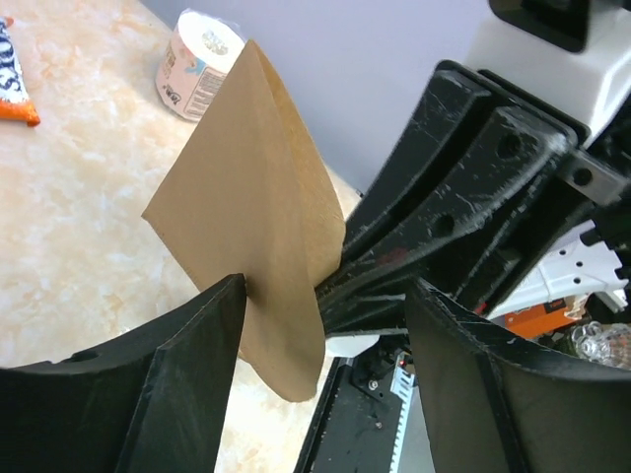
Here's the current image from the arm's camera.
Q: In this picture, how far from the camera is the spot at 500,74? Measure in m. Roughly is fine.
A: 0.15 m
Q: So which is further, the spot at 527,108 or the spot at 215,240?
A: the spot at 215,240
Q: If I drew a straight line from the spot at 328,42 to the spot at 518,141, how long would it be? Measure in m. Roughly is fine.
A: 0.60 m
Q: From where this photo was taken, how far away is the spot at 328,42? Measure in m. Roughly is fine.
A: 0.64 m
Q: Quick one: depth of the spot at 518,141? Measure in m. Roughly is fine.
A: 0.12 m
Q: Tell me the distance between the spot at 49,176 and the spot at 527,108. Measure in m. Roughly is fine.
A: 0.48 m
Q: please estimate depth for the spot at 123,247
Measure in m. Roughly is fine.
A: 0.44 m
